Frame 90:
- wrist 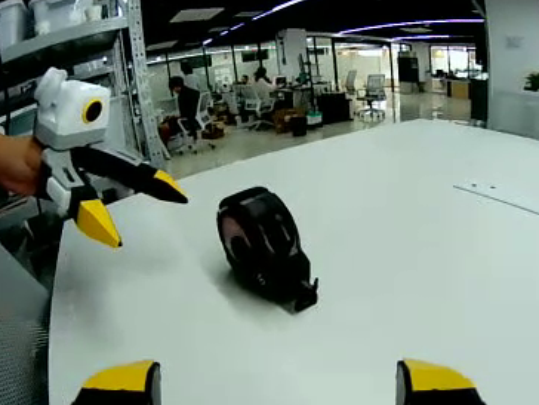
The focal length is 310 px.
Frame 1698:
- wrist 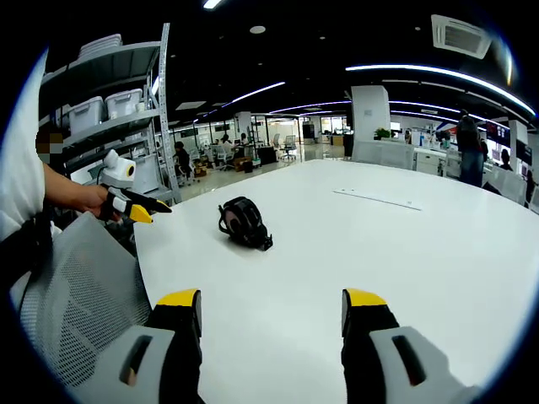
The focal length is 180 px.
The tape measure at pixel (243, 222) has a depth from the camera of 12.2 inches.
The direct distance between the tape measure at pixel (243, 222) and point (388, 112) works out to 215.4 inches.
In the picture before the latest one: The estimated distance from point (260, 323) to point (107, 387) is 6.7 inches.
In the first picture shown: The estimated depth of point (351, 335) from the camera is 8.2 inches.
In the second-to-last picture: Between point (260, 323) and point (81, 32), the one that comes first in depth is point (260, 323).
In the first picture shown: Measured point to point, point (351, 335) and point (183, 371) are 5.0 inches apart.
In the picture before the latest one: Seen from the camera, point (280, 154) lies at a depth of 28.4 inches.
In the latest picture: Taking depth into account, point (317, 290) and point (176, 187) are 42.1 inches apart.
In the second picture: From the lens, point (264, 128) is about 206.5 inches away.
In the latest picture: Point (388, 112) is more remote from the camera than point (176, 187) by 106.3 inches.
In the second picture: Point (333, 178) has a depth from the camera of 28.0 inches.
